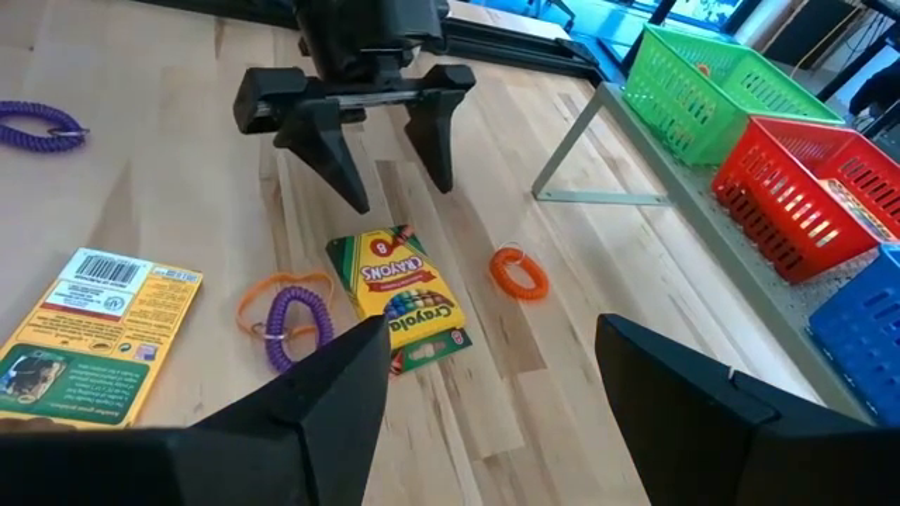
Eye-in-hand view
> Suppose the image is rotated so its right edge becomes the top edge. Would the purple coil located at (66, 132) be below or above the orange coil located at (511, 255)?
Below.
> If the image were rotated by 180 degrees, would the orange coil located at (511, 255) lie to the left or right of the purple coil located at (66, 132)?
Left.
